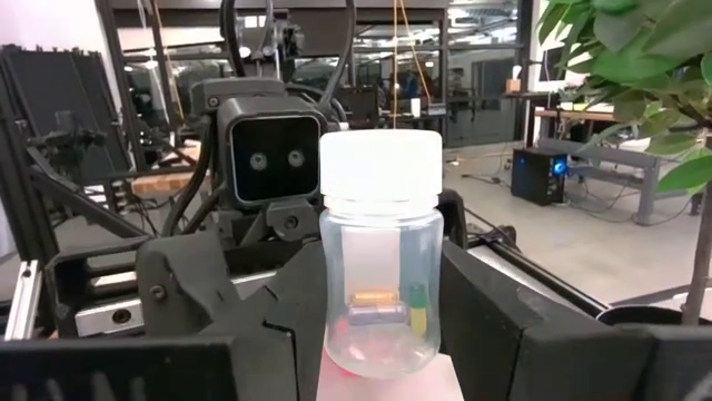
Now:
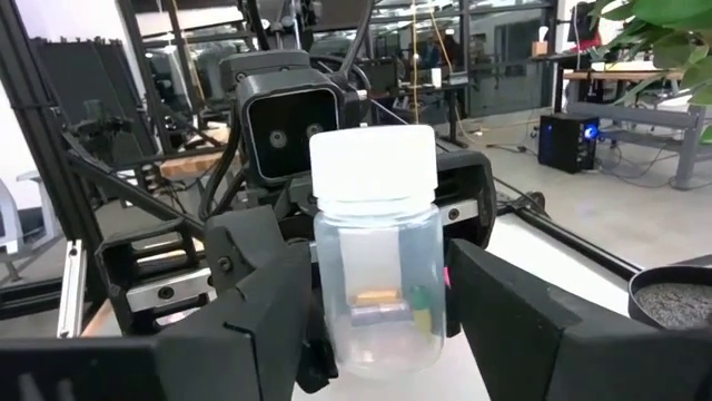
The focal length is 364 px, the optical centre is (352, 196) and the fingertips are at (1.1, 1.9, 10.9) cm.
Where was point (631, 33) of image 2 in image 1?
[594, 86]
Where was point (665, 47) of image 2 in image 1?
[624, 101]
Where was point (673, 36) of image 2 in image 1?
[631, 92]
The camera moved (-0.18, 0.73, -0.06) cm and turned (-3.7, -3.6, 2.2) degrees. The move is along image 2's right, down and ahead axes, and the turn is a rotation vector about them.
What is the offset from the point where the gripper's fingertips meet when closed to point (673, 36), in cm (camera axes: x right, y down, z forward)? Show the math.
Match in image 1: (631, 92)
Lens distortion: small
With the camera's turn undone = (631, 92) rotated by (3.7, 3.6, -2.2) degrees = (671, 48)
Disparity in y = 48 - 36 = 12 px
Pixels from centre = 48 - 196 = -148 px
Depth = (focal length * move down - pixels from centre * move ahead) / disparity = (364 * 0.73 - (-148) * (-0.06)) / 12 = (265.72 - 8.88) / 12 = 256.84 / 12 = 21.4 cm
Right of the camera ≈ 19.1 cm
Down from the camera ≈ -9.5 cm
From the fingertips = (right, down, depth) - fingertips = (19.1, -9.5, 21.4) - (1.1, 1.9, 10.9) = (18.0, -11.4, 10.5) cm
Between the fingers? no
